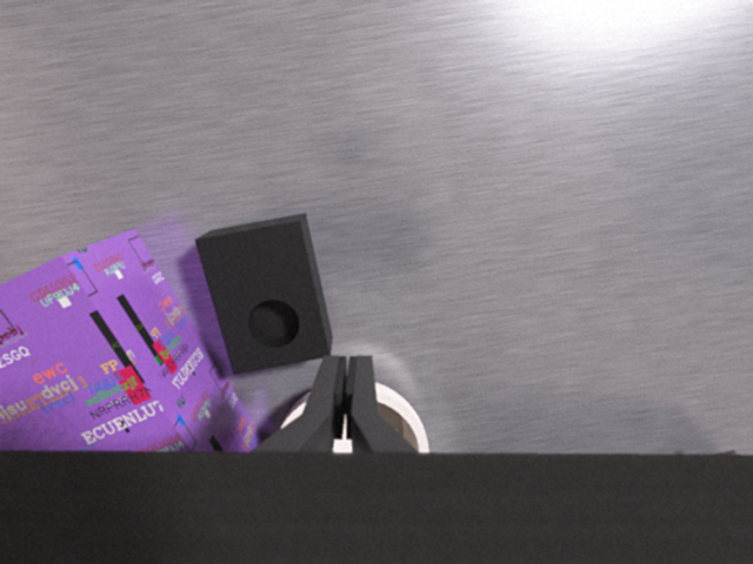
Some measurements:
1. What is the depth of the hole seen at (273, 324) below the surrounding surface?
12 millimeters
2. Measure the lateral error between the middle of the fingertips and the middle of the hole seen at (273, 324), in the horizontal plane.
34 millimeters
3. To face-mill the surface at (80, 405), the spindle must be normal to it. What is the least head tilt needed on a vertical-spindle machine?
0 deg
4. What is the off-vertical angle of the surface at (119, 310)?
0 deg
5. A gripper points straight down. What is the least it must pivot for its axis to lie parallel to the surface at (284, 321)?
90 deg
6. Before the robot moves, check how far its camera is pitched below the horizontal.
74 deg
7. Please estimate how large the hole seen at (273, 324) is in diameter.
22 millimeters
